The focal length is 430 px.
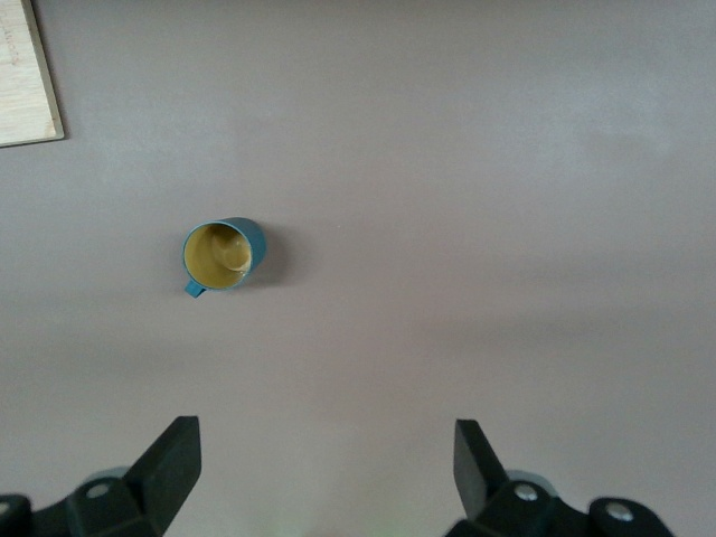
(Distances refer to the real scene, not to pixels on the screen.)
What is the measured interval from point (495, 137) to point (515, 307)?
0.767 feet

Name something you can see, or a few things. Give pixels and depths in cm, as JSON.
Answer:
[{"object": "board", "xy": [25, 78], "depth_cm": 53.2}, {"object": "cup", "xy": [225, 255], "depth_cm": 59.0}]

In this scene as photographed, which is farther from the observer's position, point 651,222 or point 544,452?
point 544,452

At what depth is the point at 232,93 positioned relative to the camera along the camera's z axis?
1.805 ft

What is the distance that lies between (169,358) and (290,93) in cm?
40.5

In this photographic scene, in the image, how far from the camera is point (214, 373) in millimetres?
626

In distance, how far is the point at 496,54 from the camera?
542 millimetres

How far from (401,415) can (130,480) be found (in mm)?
563

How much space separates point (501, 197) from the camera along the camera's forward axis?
57.8 cm

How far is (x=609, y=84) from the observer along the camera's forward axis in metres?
0.550

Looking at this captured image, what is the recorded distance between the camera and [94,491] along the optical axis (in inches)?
4.07

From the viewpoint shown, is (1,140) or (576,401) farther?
(576,401)

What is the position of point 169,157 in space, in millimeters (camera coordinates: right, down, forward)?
(-251, -149, 566)

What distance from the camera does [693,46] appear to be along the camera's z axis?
54.1cm

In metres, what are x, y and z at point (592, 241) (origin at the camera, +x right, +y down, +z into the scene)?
(0.317, -0.040, 0.590)

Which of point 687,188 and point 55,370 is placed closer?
point 687,188

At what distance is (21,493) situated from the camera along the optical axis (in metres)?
0.663

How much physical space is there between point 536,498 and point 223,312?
22.04 inches
